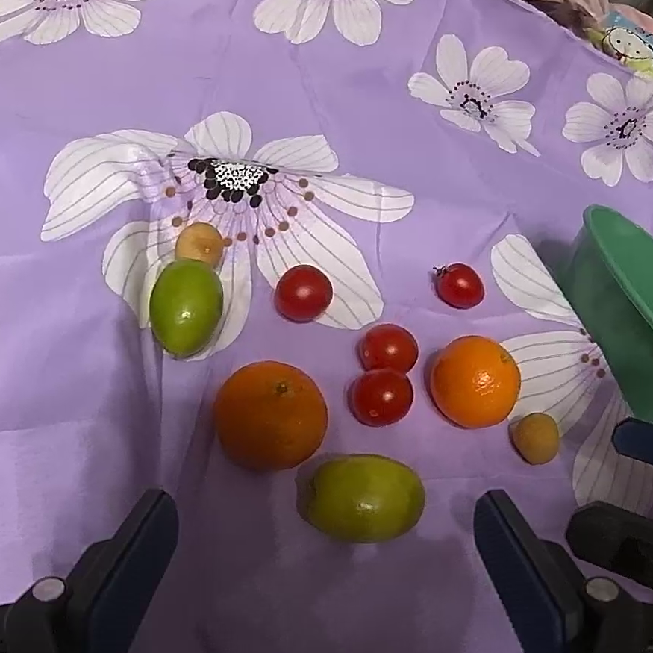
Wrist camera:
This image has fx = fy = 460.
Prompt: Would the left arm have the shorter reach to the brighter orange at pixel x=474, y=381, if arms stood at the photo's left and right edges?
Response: no

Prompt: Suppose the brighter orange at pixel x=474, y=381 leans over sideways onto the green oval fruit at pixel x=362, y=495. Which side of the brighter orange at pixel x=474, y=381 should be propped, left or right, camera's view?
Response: left

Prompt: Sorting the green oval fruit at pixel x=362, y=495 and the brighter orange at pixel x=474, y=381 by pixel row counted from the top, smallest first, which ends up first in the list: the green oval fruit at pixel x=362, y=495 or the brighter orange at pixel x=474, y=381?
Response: the brighter orange

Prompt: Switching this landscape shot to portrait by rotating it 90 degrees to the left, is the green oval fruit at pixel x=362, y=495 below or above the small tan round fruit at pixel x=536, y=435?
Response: below

